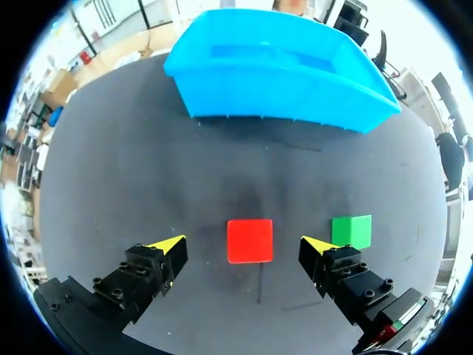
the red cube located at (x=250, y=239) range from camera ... 9.6 centimetres
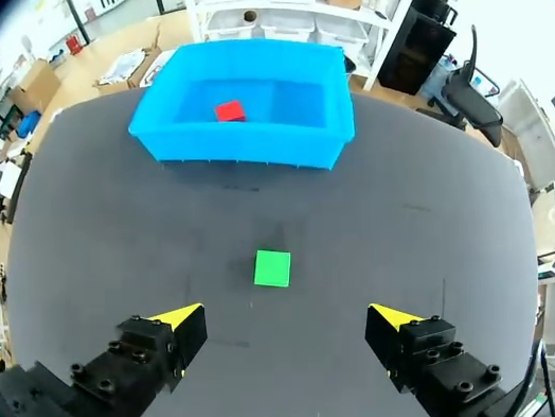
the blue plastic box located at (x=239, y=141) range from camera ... 20.0 centimetres
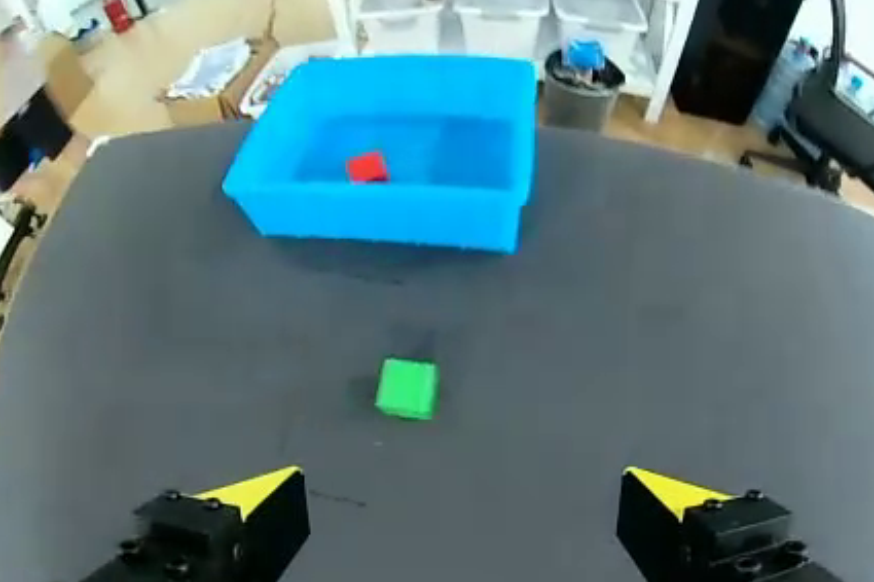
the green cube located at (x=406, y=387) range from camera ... 25.5 centimetres
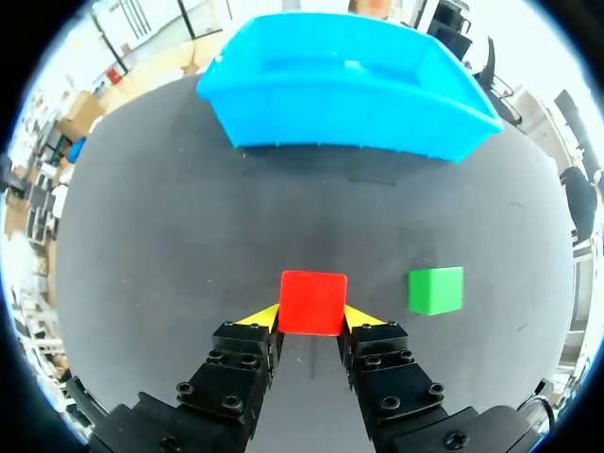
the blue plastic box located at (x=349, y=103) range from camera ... 10.5 centimetres
